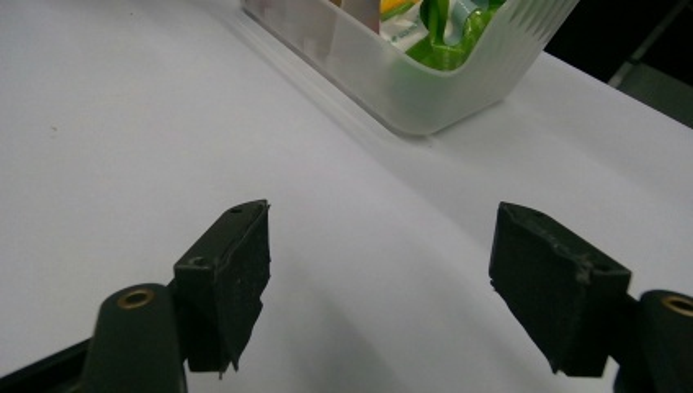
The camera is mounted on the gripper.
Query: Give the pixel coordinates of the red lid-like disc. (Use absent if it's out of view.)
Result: absent
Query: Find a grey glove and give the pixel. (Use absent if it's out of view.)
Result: absent
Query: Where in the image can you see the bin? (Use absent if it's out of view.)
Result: (409, 81)
